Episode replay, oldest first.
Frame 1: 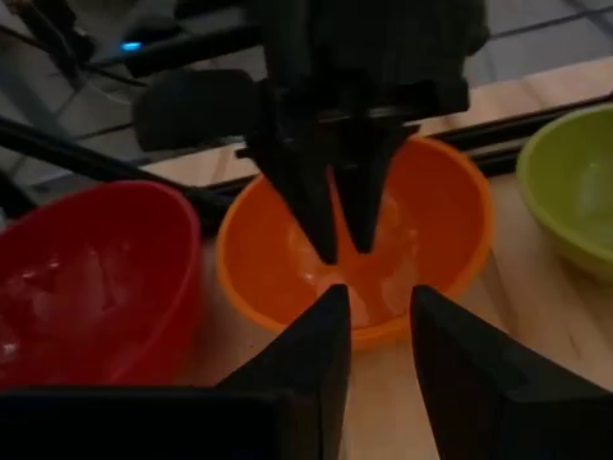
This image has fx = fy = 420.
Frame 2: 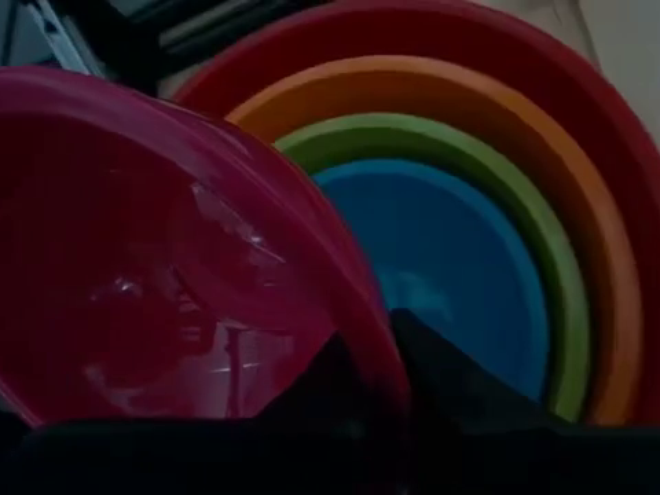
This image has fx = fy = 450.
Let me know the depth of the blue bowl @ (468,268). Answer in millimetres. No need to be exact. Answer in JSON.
{"answer_mm": 187}
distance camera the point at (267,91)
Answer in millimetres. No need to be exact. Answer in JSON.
{"answer_mm": 219}
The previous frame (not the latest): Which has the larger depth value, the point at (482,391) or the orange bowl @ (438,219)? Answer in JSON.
{"answer": "orange bowl @ (438,219)"}
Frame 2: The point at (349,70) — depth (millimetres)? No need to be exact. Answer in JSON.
{"answer_mm": 204}
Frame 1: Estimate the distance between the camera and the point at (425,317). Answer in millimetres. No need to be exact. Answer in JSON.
{"answer_mm": 87}
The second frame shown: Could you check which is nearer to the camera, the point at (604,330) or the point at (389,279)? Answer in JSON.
{"answer": "point at (604,330)"}
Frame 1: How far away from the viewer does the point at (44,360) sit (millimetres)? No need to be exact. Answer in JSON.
{"answer_mm": 378}
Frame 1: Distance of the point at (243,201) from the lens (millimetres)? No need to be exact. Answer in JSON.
{"answer_mm": 374}
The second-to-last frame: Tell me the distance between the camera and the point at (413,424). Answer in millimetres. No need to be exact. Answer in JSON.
{"answer_mm": 297}
